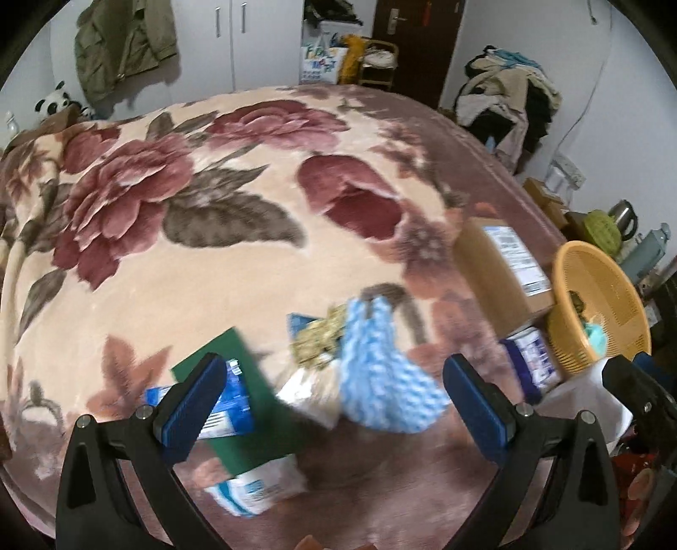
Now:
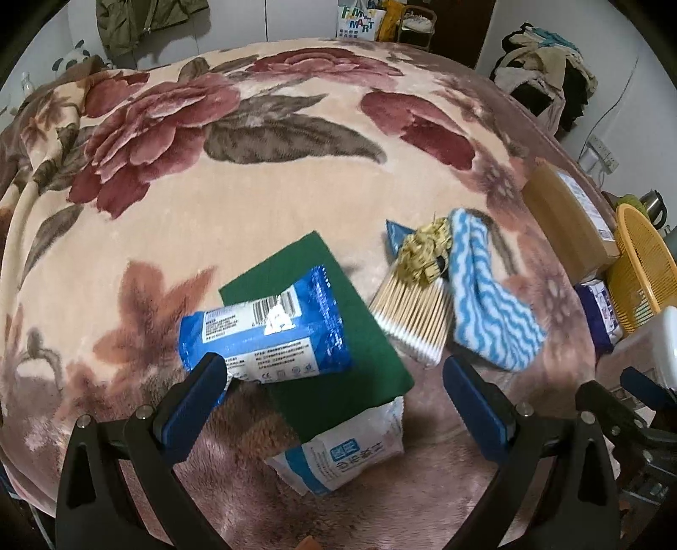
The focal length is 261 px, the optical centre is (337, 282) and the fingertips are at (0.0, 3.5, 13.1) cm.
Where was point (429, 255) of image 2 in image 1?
[314, 349]
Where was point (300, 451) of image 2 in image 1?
[226, 484]
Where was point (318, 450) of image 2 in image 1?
[238, 485]
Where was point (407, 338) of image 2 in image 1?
[304, 409]
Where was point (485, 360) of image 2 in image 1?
[369, 428]
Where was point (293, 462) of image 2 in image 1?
[224, 491]
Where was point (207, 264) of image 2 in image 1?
[164, 343]
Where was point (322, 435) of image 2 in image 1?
[242, 475]
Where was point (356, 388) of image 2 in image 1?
[263, 445]
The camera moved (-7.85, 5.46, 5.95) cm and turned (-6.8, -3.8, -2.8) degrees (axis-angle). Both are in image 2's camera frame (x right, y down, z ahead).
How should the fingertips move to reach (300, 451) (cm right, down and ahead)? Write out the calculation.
In image 1: (226, 484)
Lens distortion: too large to triangulate
Estimated depth ≈ 14.8 cm
Right of the camera ≈ -2.5 cm
Down from the camera ≈ 11.4 cm
Offset = (right, down, depth) − fingertips = (-2.5, 11.4, 14.8) − (0.0, 3.5, 13.1) = (-2.5, 7.9, 1.7) cm
Would closing now pinch that exact spot? no
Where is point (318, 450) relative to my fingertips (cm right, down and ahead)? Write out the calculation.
In image 1: (238, 485)
Lens distortion: too large to triangulate
Estimated depth ≈ 14.8 cm
Right of the camera ≈ -1.3 cm
Down from the camera ≈ 11.3 cm
Offset = (right, down, depth) − fingertips = (-1.3, 11.3, 14.8) − (0.0, 3.5, 13.1) = (-1.3, 7.8, 1.7) cm
Would closing now pinch that exact spot? no
